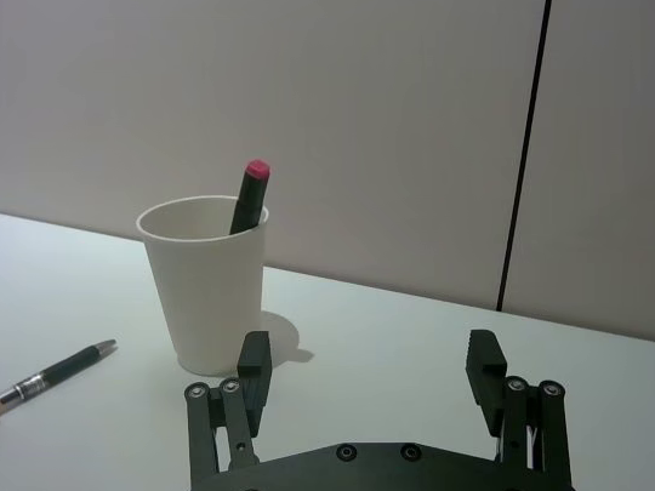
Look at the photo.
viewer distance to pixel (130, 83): 49.3 centimeters
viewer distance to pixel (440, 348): 37.7 centimeters
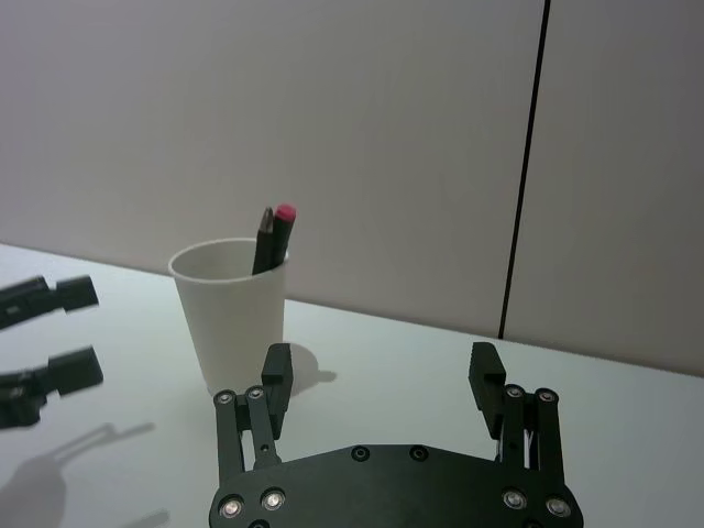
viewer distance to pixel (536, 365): 38.7 centimeters
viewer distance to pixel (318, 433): 31.3 centimeters
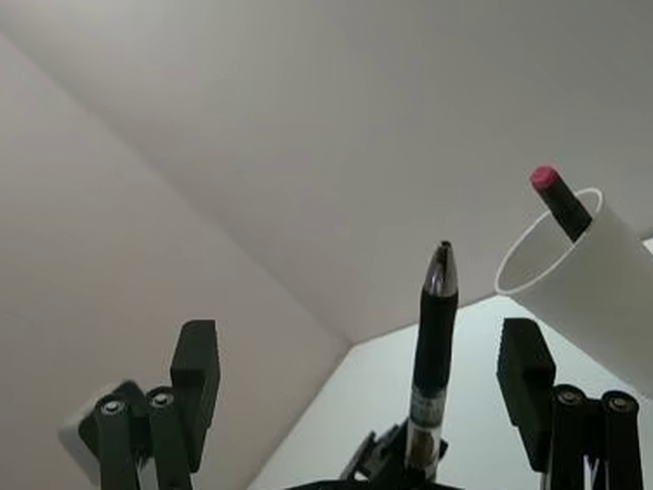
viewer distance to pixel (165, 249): 112.7 centimeters
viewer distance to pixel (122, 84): 98.9 centimeters
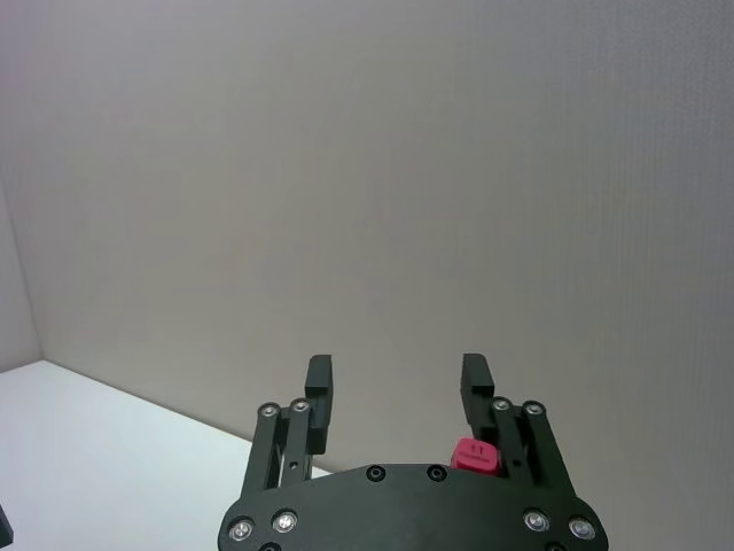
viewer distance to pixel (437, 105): 26.8 centimeters
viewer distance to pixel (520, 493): 11.3 centimeters
